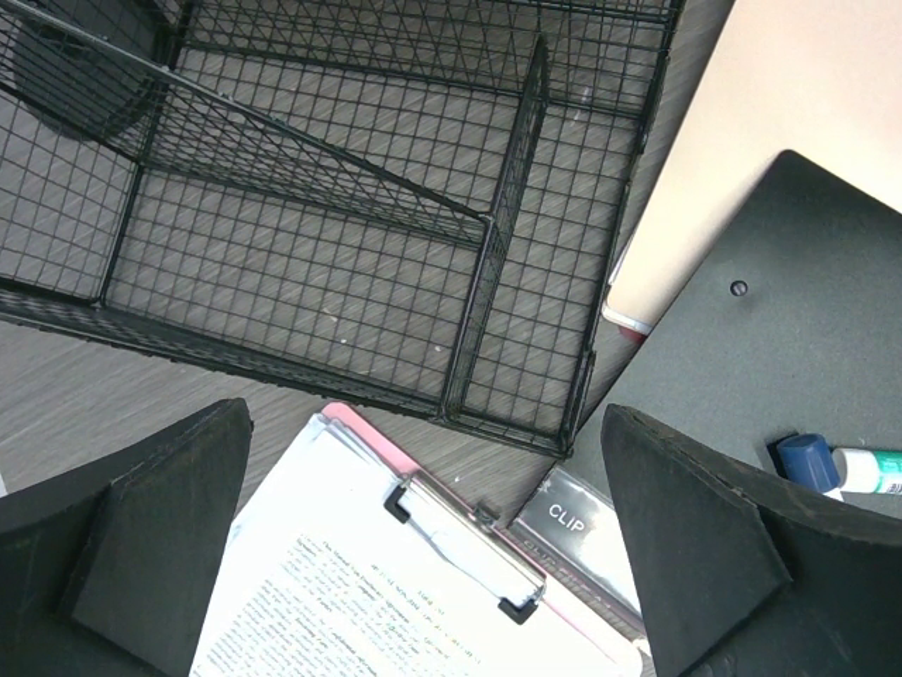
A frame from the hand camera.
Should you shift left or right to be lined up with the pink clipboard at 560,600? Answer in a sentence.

Relative to my fingers, the pink clipboard is on my right.

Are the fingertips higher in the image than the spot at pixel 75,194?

No.

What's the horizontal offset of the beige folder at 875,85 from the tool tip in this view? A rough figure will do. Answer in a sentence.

To be in line with the beige folder at 875,85, the fingertips should slide 9 inches to the right.

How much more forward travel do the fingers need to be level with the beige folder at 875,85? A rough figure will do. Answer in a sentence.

Along the tool axis, the beige folder at 875,85 sits beyond the tool tip by 8 inches.

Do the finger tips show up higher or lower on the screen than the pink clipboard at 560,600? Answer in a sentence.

In the shot, the finger tips appear higher than the pink clipboard at 560,600.

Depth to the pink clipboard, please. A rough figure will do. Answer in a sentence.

The pink clipboard is at a depth of 12 inches.

